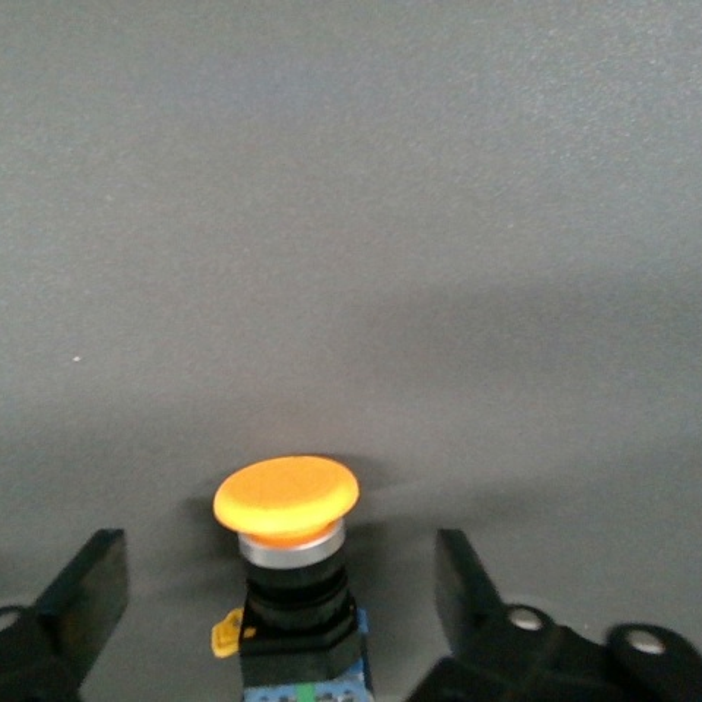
What would you say the width of the yellow-capped button near (284, 500) is? Give it in cm. Roughly is fine. Answer in a sentence. In reality, the yellow-capped button near (284, 500) is 4cm wide.
camera to the yellow-capped button near (284, 500) distance pls
Give it in cm. Roughly is fine. Answer in a sentence. The yellow-capped button near (284, 500) sits 15cm from the camera.
